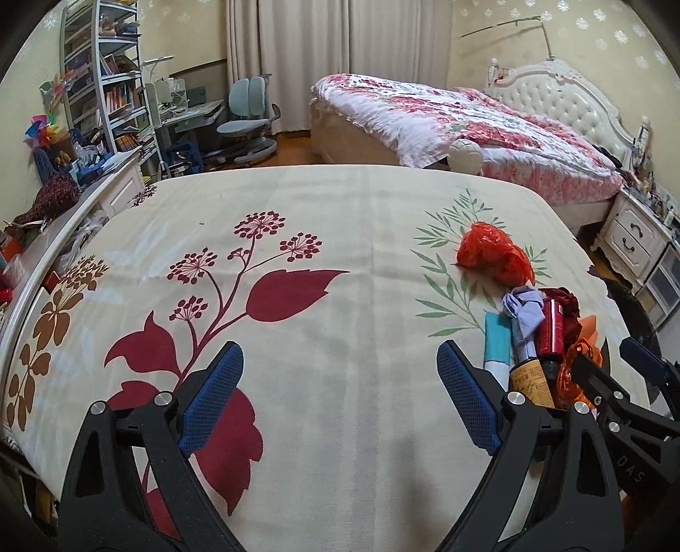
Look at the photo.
Question: The spot at x=463, y=218 further away than the spot at x=216, y=145?
Answer: No.

Question: The spot at x=184, y=335 further away than the spot at x=428, y=198?
Answer: No.

Question: The spot at x=355, y=133 further away than the spot at x=344, y=342?
Answer: Yes.

Question: From where this photo was taken, how far away is the spot at x=347, y=373?
Answer: 15.8 cm.

